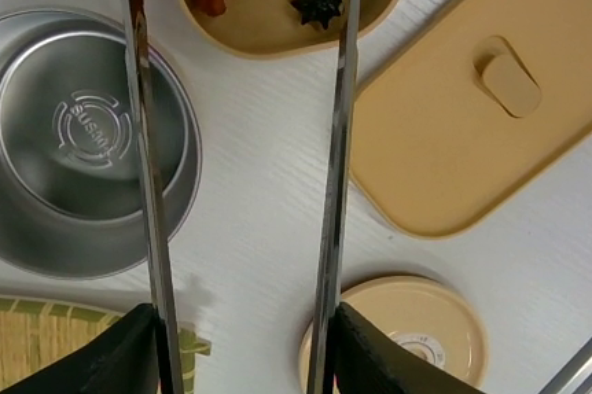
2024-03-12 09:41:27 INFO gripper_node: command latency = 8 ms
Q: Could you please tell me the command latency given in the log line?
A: It is 8 ms.
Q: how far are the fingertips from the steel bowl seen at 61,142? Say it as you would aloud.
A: seventeen centimetres
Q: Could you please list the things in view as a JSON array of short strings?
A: ["round steel bowl", "tan rectangular lid", "round tan disc", "tan container with small items inside", "woven mat with green edging", "two gripper fingers", "white surface", "metal bar at the lower right"]
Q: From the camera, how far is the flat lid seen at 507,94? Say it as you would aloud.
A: twenty-eight centimetres
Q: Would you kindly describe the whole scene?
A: A white surface is seen from above, with a steel bowl on the left, a tan rectangular lid on the right and a round tan disc near the bottom. A tan container holding a few small items is partly visible at the top, and part of a woven mat with green edging is at the lower left. Two long metal gripper fingers with black mounts reach up through the view.
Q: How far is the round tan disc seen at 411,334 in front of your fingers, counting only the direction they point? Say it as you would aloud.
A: nine centimetres
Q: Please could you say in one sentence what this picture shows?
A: The picture shows a gripper's two metal fingers over a white surface with a steel bowl, tan lids and containers, and part of a woven mat.
